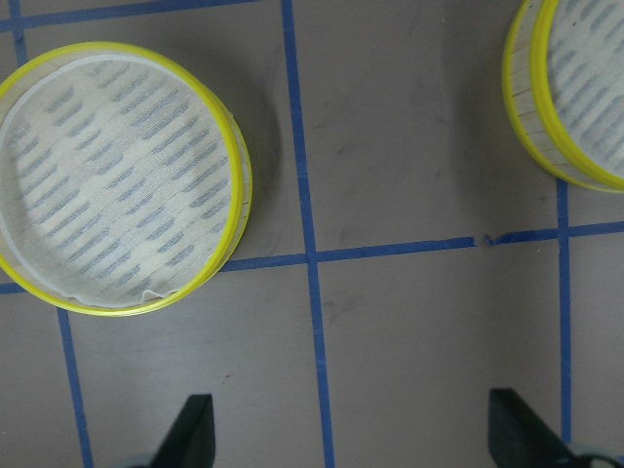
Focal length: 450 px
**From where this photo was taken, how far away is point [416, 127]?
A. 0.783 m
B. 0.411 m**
B. 0.411 m

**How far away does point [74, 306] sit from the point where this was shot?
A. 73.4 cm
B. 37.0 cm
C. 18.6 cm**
B. 37.0 cm

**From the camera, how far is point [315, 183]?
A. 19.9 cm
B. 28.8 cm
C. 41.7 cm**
C. 41.7 cm

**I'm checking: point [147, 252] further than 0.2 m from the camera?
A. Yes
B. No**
A. Yes

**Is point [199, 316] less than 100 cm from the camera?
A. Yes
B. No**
A. Yes

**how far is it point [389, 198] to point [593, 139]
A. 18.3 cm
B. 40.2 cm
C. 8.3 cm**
A. 18.3 cm

